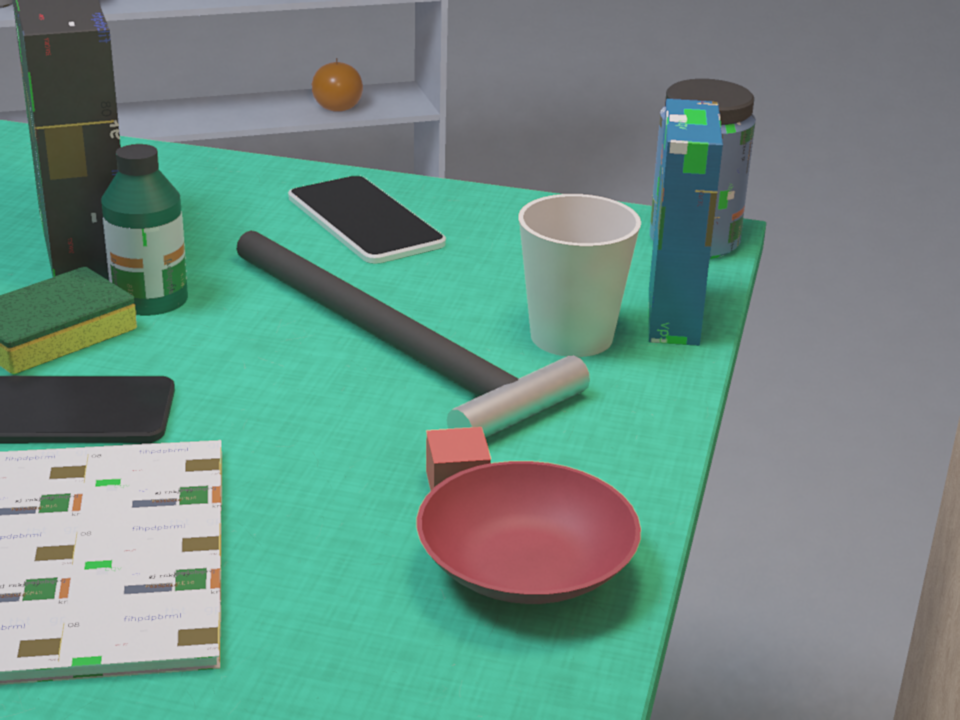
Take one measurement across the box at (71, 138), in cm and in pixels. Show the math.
True size ≈ 6.4 cm
Edges: (31, 144), (119, 133)
Size in the image = √((119 - 31)² + (144 - 133)²) = 89 px
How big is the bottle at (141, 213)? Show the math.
True size ≈ 12.9 cm
Edges: (136, 144), (150, 315)
Size in the image = √((150 - 136)² + (315 - 144)²) = 172 px
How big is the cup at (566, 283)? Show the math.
True size ≈ 12.1 cm
Edges: (552, 353), (584, 195)
Size in the image = √((584 - 552)² + (353 - 195)²) = 161 px
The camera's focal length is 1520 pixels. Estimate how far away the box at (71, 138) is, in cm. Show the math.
Depth = focal length · true size / size in the image = 1520 · 6.4 / 89 = 109.3 cm
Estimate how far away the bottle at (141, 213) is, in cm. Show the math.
Depth = focal length · true size / size in the image = 1520 · 12.9 / 172 = 114.0 cm
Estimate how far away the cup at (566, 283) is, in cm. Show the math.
Depth = focal length · true size / size in the image = 1520 · 12.1 / 161 = 114.2 cm
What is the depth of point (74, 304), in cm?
110.6
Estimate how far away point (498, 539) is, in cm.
91.4
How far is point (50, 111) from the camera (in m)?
1.112
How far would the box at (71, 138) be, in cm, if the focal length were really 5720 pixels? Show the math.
Depth = focal length · true size / size in the image = 5720 · 6.4 / 89 = 411.3 cm
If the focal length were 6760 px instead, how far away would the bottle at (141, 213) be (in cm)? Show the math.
Depth = focal length · true size / size in the image = 6760 · 12.9 / 172 = 507.0 cm
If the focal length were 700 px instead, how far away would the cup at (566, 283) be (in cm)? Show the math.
Depth = focal length · true size / size in the image = 700 · 12.1 / 161 = 52.6 cm
